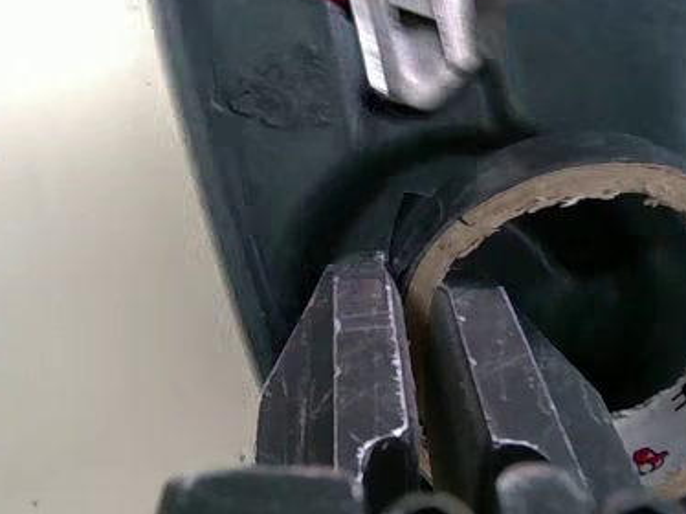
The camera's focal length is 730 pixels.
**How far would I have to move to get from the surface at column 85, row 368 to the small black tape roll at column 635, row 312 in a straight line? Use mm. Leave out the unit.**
97

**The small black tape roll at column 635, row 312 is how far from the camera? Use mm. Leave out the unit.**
108

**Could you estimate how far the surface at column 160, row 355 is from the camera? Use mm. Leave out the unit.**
133

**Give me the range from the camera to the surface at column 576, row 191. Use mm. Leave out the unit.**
88

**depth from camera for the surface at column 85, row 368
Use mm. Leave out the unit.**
135

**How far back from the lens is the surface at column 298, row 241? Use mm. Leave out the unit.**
112

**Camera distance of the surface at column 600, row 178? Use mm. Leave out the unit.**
86

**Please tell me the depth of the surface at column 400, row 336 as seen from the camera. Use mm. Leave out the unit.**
76

